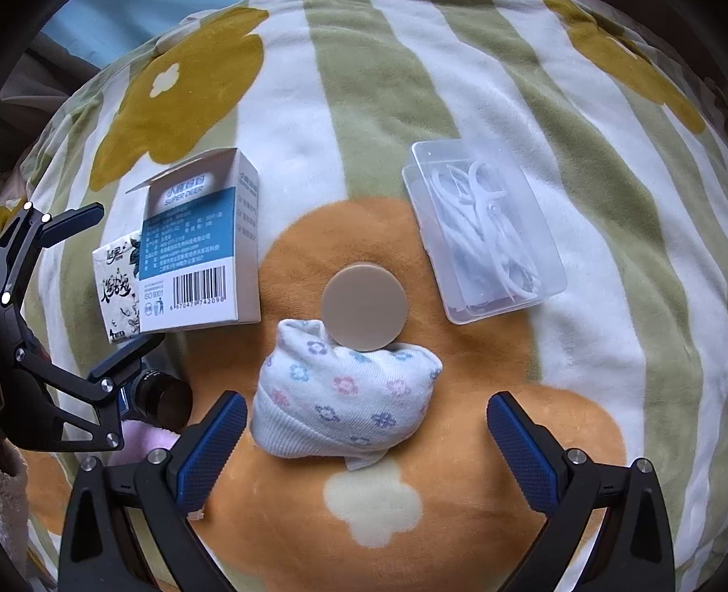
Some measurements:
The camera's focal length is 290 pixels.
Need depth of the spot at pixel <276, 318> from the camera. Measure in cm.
The distance from the camera to the spot at pixel <276, 318> is 13.6 cm.
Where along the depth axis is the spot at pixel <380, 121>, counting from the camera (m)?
From the viewpoint of this photo, the spot at pixel <380, 121> is 0.145 m away.
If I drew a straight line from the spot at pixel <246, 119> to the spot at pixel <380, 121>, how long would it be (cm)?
As the crow flies, the spot at pixel <246, 119> to the spot at pixel <380, 121> is 9.7 cm.
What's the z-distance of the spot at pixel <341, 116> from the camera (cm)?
The depth of the spot at pixel <341, 116> is 14.9 cm.
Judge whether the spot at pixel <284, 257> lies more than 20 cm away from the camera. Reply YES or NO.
NO.
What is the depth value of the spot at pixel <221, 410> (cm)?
In this image, the depth of the spot at pixel <221, 410> is roughly 9.1 cm.
